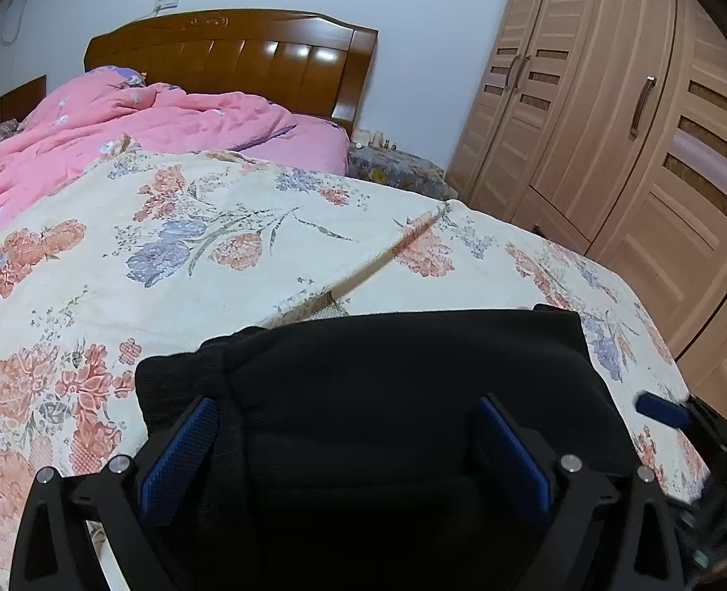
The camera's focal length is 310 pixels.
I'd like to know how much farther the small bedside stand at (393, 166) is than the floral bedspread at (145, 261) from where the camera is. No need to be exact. About 115 cm.
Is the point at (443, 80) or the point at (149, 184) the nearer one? The point at (149, 184), it seems.
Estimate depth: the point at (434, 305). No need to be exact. The camera is 27 cm from the point at (434, 305).
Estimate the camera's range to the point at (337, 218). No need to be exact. The camera is 34 cm from the point at (337, 218).
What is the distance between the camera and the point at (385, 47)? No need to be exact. The camera is 128 cm from the point at (385, 47).
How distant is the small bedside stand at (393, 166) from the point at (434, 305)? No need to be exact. It's about 127 cm.
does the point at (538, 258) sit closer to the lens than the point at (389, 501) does No
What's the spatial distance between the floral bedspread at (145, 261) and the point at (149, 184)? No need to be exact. About 18 cm, straight-line.
